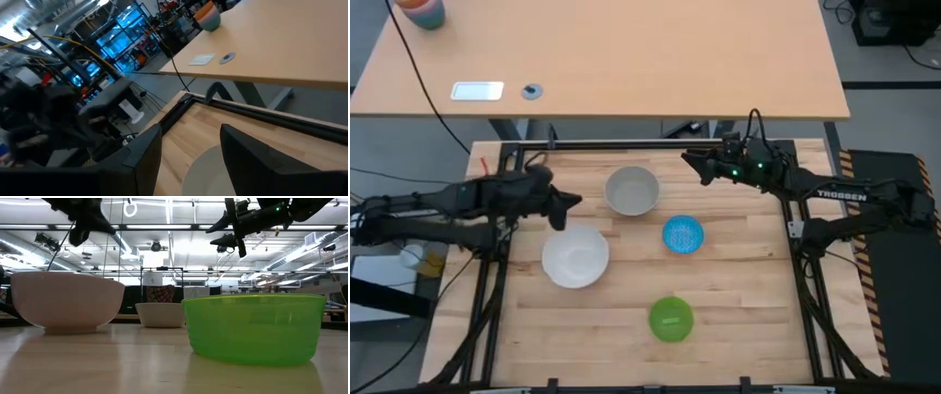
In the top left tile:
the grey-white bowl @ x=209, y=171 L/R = right
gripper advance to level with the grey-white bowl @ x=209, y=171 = 8.5 inches
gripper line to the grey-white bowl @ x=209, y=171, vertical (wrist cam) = 9.3 inches down
